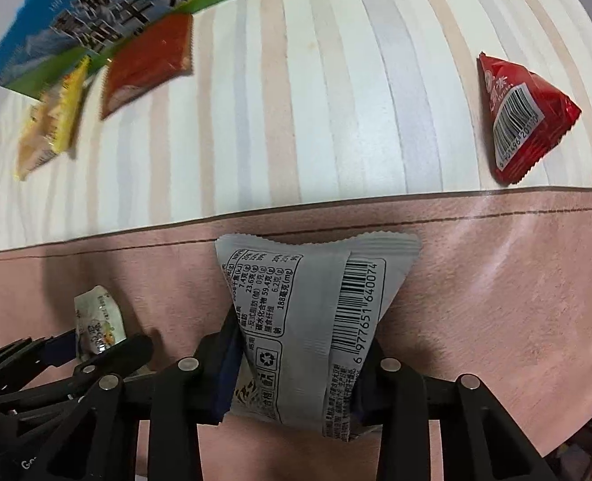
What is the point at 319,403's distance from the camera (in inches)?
3.20

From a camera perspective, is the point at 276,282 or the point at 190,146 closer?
the point at 276,282

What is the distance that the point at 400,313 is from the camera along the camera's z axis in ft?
0.347

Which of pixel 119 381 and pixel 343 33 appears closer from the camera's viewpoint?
pixel 119 381

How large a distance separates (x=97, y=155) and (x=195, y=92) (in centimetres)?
9.4

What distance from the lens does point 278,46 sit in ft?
0.392

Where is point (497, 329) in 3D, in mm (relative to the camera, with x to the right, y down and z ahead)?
(92, 40, 94)

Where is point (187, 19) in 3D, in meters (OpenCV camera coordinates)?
(-0.075, -0.158, 0.135)

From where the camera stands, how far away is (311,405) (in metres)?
0.083

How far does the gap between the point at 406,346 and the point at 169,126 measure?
0.554 feet

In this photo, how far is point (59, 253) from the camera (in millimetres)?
164

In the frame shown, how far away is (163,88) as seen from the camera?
0.139m

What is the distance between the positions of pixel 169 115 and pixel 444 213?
15.5cm

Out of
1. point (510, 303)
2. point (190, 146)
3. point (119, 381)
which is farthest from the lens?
point (190, 146)

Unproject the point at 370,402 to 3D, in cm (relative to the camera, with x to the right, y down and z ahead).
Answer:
(2.2, 4.6, 6.6)

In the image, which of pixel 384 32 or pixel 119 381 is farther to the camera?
pixel 384 32

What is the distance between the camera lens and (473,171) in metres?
0.097

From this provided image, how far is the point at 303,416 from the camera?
0.278 feet

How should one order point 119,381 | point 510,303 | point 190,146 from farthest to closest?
point 190,146, point 510,303, point 119,381

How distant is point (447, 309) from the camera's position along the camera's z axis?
101 mm

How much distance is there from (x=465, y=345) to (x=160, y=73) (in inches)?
9.11

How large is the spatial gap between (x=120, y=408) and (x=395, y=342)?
107 mm

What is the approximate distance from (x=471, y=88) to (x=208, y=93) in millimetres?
137
